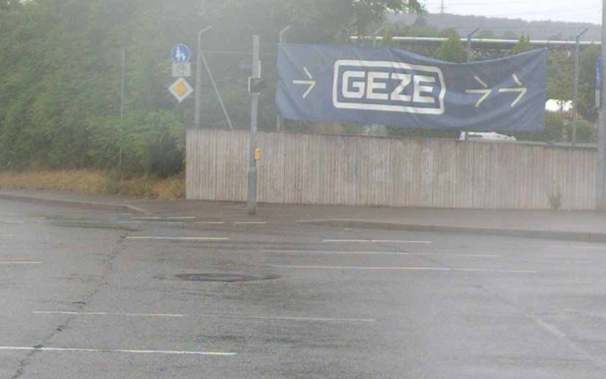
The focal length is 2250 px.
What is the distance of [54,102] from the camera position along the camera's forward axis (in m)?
70.4

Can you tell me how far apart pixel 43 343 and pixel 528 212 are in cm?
2312

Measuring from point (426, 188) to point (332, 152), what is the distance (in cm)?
265

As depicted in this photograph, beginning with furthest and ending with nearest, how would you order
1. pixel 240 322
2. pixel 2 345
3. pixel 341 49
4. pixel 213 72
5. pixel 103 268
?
1. pixel 213 72
2. pixel 341 49
3. pixel 103 268
4. pixel 240 322
5. pixel 2 345

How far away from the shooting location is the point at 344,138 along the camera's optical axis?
145ft

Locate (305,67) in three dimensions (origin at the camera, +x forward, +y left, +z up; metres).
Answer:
(45.25, -0.04, 2.43)

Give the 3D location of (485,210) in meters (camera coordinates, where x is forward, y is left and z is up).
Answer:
(40.63, -3.29, -0.37)

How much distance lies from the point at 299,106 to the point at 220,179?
2.73 m

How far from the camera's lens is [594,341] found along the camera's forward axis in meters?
16.5

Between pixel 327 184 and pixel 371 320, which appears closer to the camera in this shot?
pixel 371 320

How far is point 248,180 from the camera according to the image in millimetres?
46287

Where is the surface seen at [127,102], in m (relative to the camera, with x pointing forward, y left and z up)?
(61.00, 4.74, 2.34)

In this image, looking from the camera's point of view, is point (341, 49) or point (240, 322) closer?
point (240, 322)

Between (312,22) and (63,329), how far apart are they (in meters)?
32.7

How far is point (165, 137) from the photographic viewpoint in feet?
171

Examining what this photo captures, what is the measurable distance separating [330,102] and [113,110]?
19108 mm

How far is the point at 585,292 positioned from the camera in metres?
21.6

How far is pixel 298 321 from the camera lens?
1831 centimetres

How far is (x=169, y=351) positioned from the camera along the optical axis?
1562 centimetres

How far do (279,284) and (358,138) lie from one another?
71.8 ft

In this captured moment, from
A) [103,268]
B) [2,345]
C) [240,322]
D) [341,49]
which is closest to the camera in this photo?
[2,345]

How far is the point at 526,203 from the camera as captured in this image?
40947mm
